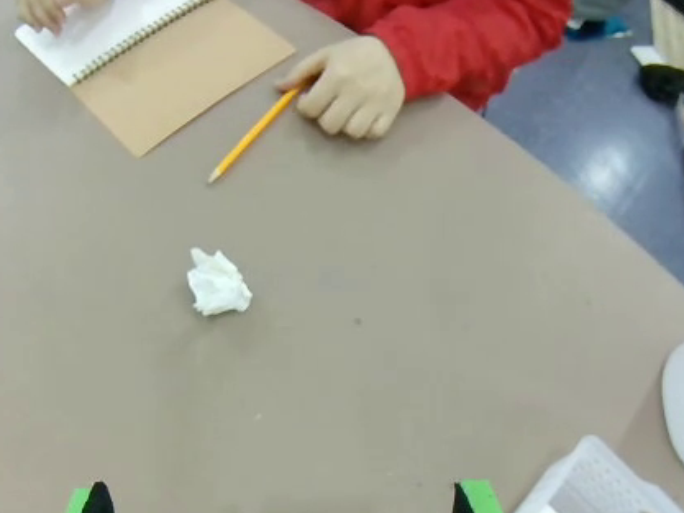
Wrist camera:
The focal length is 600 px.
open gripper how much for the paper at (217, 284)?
My estimate is 0.043 m.

